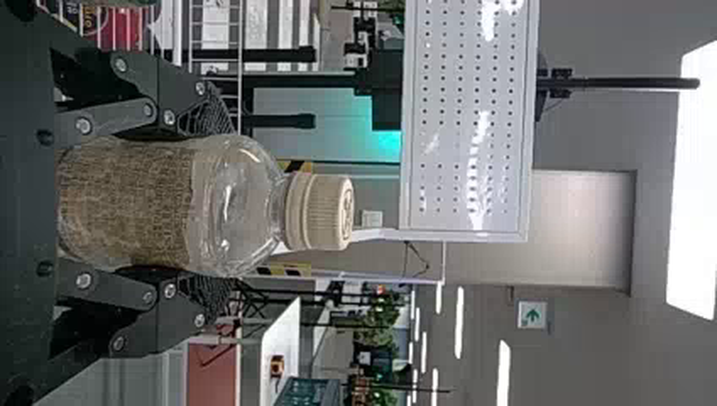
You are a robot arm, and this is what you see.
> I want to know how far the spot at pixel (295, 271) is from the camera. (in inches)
approx. 85.9 inches
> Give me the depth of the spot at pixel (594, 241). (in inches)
approx. 82.9 inches
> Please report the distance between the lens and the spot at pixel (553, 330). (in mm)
approx. 2883 millimetres
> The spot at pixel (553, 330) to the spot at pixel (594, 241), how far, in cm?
approx. 112.3 centimetres
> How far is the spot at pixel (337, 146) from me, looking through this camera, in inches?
approx. 87.4 inches
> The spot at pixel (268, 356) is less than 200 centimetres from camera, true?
yes
